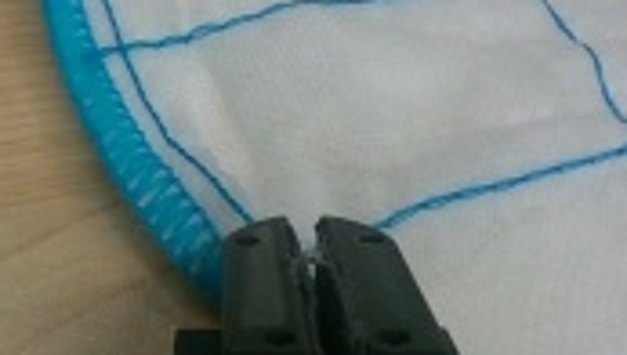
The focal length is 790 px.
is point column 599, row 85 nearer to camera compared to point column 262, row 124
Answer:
no
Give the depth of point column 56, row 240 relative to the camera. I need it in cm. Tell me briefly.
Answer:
Its depth is about 11.4cm.
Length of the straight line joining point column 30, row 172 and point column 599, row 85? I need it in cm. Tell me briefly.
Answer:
Looks like 10.7cm.
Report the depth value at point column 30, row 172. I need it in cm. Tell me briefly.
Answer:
That's 11.9cm.
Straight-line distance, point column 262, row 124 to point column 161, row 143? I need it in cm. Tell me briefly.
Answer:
I get 1.8cm.
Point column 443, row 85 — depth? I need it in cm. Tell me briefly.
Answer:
It's 15.0cm away.
